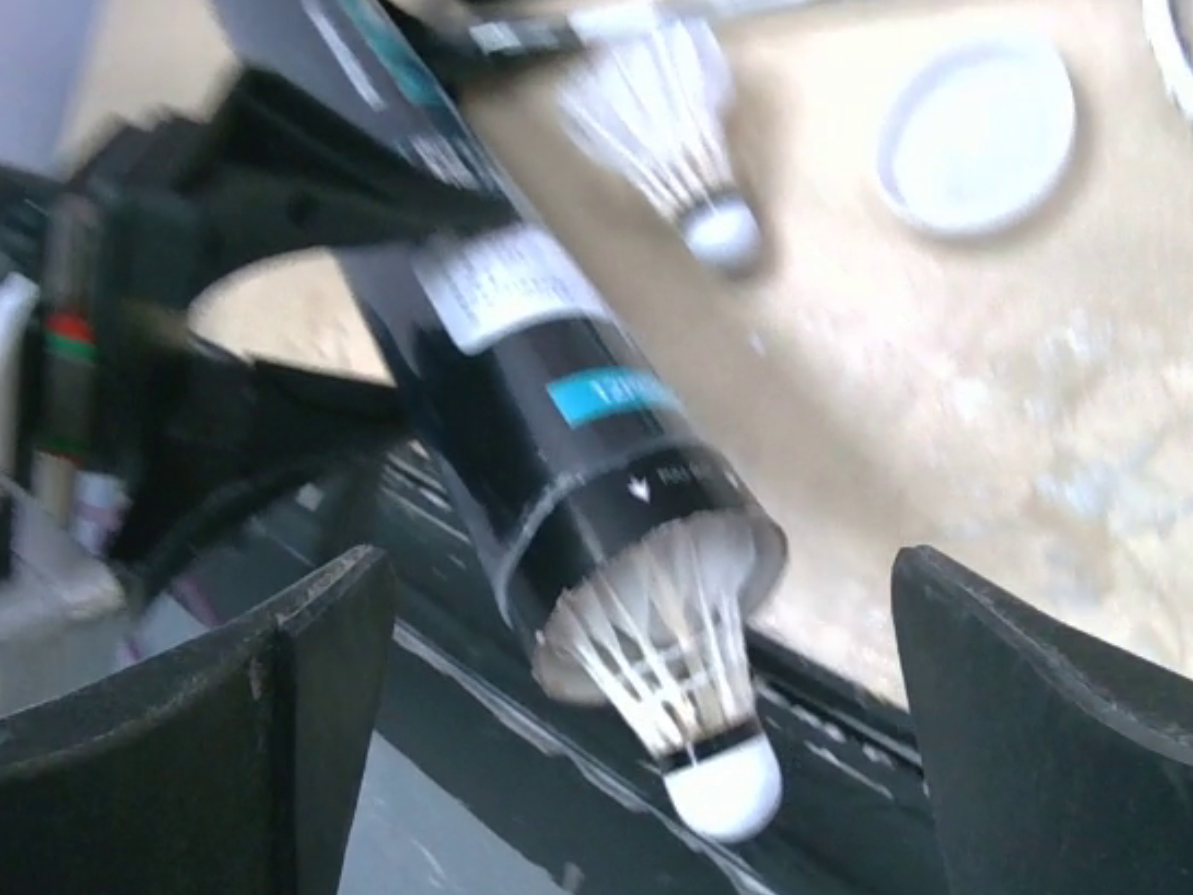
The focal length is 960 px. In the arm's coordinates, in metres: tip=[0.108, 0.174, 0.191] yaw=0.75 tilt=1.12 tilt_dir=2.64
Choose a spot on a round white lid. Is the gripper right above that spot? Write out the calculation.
Round white lid: pixel (986, 114)
Where the gripper would land: (961, 577)
Gap right in the image ≈ 0.015 m
Gap up in the image ≈ 0.153 m
Image right, in the arm's axes = (cos(yaw), sin(yaw)) = (cos(0.75), sin(0.75)) = (0.732, 0.682)
Image up, in the arm's axes = (-sin(yaw), cos(yaw)) = (-0.682, 0.732)
Move = gap right * image right + gap up * image up = 0.015 * (0.732, 0.682) + 0.153 * (-0.682, 0.732) = (-0.093, 0.122) m
New position = tip + move = (0.108, 0.174) + (-0.093, 0.122) = (0.015, 0.296) m
Distance to move = sqrt((-0.093)^2 + 0.122^2) = 0.153 m
Lined up (within 0.02 m)? 0.153 >= 0.02, so no
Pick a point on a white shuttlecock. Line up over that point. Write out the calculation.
White shuttlecock: pixel (644, 101)
Where the gripper would land: (961, 577)
Gap right in the image ≈ -0.094 m
Gap up in the image ≈ 0.170 m
Image right, in the arm's axes = (cos(yaw), sin(yaw)) = (cos(0.75), sin(0.75)) = (0.732, 0.682)
Image up, in the arm's axes = (-sin(yaw), cos(yaw)) = (-0.682, 0.732)
Move = gap right * image right + gap up * image up = -0.094 * (0.732, 0.682) + 0.170 * (-0.682, 0.732) = (-0.185, 0.060) m
New position = tip + move = (0.108, 0.174) + (-0.185, 0.060) = (-0.077, 0.234) m
Distance to move = sqrt((-0.185)^2 + 0.060^2) = 0.194 m
Lined up before the move (within 0.02 m)? 0.194 >= 0.02, so no
